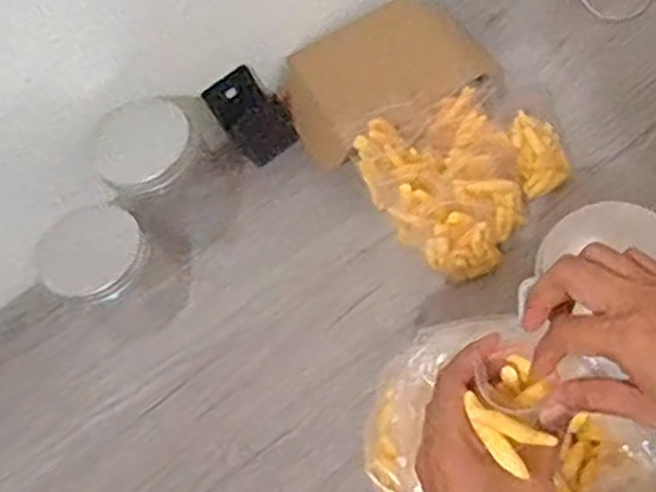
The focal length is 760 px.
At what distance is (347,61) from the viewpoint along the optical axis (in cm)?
81.6

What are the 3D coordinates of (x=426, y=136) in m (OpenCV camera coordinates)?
(0.096, -0.107, 0.727)

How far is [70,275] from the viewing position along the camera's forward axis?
28.05 inches

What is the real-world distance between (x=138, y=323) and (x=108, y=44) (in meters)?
0.289

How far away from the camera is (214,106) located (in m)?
0.828

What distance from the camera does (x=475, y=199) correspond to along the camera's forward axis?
0.672 meters

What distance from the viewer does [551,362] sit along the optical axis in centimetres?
40.1

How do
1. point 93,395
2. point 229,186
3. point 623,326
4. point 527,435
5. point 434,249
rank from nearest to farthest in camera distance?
point 623,326
point 527,435
point 434,249
point 93,395
point 229,186

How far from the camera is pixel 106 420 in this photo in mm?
753

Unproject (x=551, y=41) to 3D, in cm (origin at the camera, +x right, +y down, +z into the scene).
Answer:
(25.4, -23.6, 82.7)

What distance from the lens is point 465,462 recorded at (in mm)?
407

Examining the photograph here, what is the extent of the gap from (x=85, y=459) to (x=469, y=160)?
428mm

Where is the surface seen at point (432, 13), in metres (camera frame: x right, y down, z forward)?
(0.122, -0.271, 0.865)

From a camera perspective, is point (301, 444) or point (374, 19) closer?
point (301, 444)

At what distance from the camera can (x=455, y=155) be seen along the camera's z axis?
0.708 m

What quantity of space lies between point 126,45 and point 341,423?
449mm

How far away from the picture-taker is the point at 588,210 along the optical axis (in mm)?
672

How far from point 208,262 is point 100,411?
163mm

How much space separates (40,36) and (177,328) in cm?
33.0

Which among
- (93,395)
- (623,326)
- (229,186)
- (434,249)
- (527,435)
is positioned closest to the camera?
(623,326)

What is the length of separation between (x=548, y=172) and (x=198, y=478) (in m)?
0.427

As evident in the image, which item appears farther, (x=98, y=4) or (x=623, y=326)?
(x=98, y=4)

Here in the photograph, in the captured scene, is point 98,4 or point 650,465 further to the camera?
point 98,4
